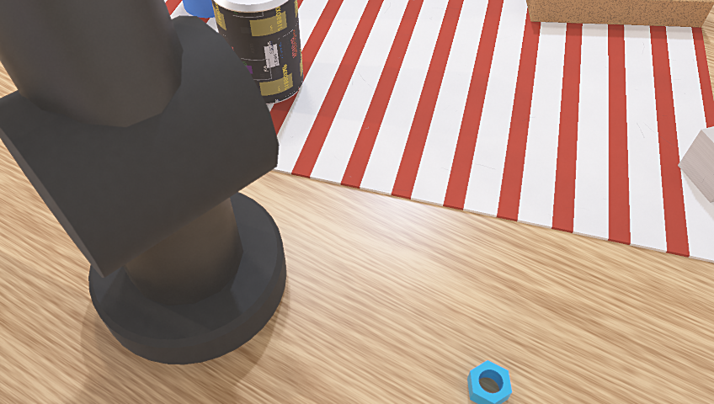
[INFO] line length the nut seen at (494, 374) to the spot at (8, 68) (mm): 335
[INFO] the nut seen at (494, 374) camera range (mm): 397
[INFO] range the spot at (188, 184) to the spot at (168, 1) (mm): 456
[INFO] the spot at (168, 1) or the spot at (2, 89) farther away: spot at (168, 1)
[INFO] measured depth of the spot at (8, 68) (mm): 268
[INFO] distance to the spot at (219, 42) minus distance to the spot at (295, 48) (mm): -231
